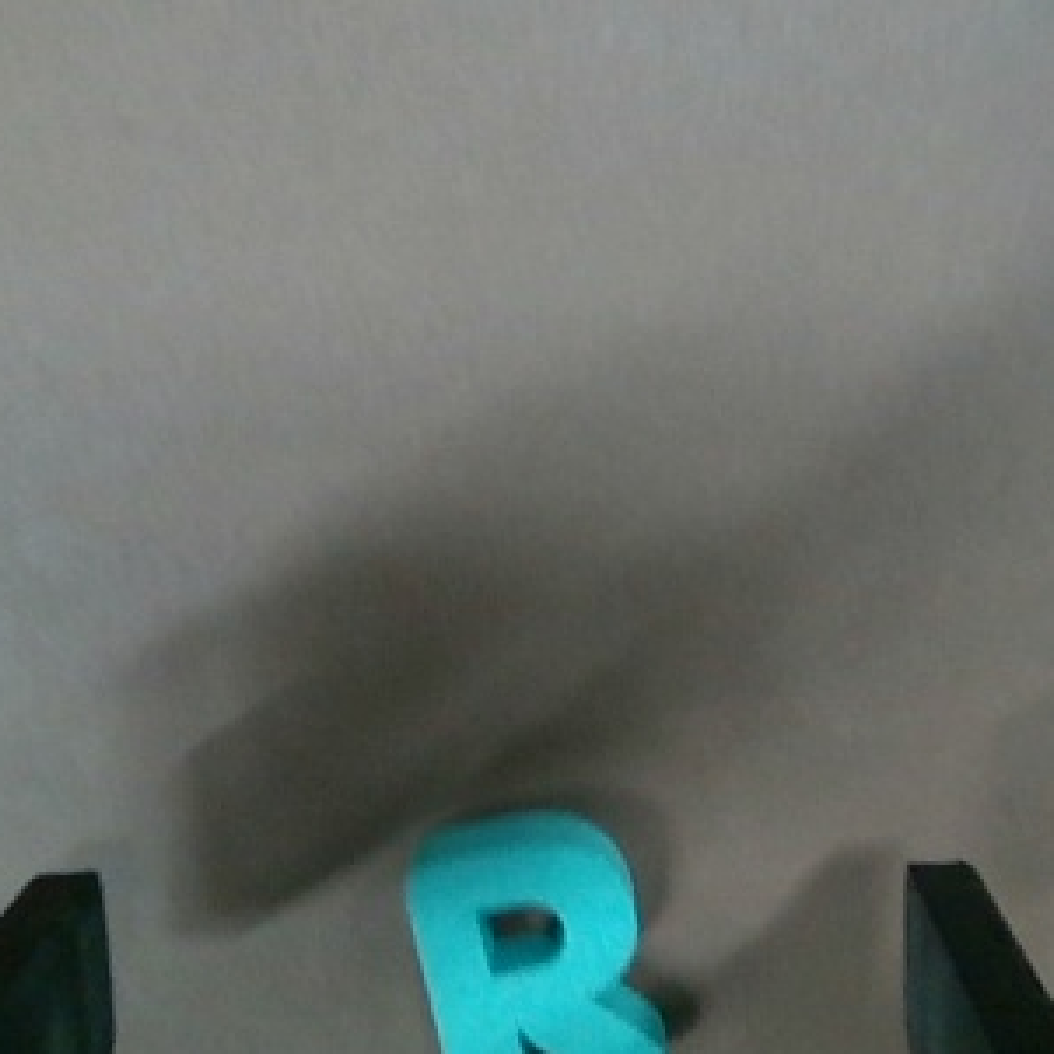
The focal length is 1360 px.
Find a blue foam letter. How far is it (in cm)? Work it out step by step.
Position in the image: (509, 992)
Endpoints: (429, 988), (634, 943)
Apparent size = sqrt((634 - 429)^2 + (988 - 943)^2) = 210 px
True size ≈ 2.5 cm
Distance = focal length * true size / apparent size = 1360 * 2.5 / 210 = 16.2 cm
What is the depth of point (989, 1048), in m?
0.116
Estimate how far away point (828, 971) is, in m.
0.165
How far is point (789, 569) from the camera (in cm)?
15.7
